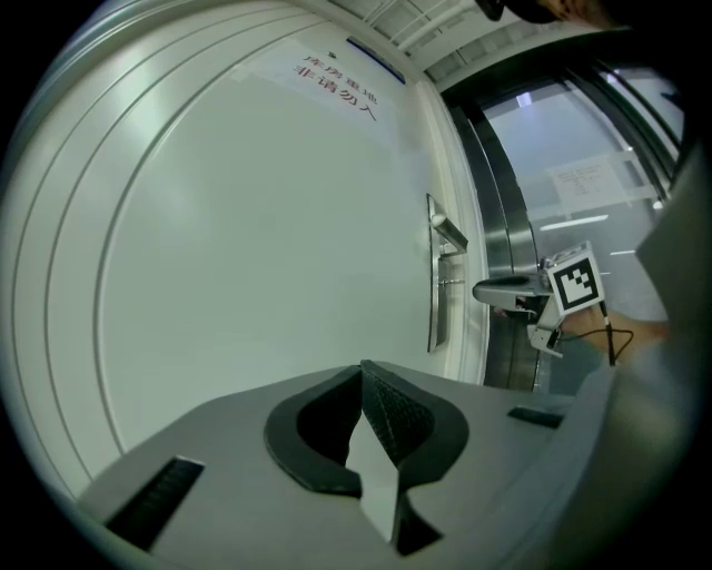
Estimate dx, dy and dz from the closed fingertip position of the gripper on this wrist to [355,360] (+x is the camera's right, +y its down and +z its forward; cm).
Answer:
(-1.1, 4.3, 8.4)

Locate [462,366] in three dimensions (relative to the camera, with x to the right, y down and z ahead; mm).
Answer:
(231, 189, 313)

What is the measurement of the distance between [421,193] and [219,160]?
1.139 feet

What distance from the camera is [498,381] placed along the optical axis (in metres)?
0.42

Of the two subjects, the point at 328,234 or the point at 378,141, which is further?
the point at 378,141

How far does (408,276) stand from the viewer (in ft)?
0.88

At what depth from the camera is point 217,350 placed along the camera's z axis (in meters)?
0.11

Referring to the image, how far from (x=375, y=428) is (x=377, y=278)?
0.559 feet

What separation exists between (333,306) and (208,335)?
4.83 inches

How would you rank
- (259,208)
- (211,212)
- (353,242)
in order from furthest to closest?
(353,242) > (259,208) > (211,212)

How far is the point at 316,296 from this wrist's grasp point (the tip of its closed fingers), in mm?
88

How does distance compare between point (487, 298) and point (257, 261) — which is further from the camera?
point (487, 298)

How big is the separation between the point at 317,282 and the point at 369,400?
0.12m

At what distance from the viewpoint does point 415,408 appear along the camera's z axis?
6.1cm

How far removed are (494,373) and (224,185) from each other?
2.608ft

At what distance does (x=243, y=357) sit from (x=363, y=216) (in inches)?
8.34

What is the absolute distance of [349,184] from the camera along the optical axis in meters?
0.21

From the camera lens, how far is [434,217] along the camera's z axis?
225mm

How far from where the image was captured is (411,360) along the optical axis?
0.26m

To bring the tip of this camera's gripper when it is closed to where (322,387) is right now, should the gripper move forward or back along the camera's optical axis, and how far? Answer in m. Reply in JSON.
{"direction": "back", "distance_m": 0.036}

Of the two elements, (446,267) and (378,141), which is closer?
(378,141)

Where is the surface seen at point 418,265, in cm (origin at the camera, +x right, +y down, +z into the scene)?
(10.9, -2.9, 28.8)

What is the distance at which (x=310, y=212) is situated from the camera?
0.17 m

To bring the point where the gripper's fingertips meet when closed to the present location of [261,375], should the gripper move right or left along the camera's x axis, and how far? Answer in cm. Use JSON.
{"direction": "left", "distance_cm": 9.7}

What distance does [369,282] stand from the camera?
0.22 metres

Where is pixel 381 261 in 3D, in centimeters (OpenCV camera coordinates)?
(3.2, -2.9, 23.2)

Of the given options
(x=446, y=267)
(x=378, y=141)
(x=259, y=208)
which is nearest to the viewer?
(x=259, y=208)
